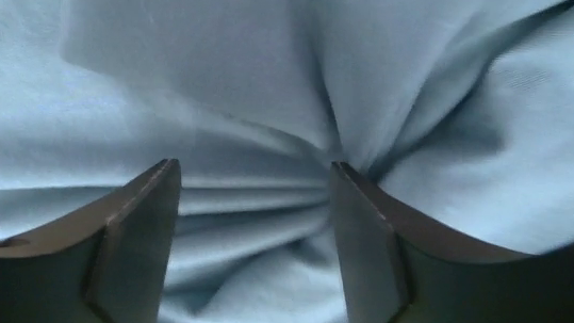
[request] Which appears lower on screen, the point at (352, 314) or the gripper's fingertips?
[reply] the point at (352, 314)
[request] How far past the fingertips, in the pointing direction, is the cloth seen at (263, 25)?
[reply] 3.6 centimeters
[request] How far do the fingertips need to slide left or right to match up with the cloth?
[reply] right 0.4 centimeters
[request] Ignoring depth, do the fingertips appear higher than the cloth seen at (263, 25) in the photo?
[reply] no
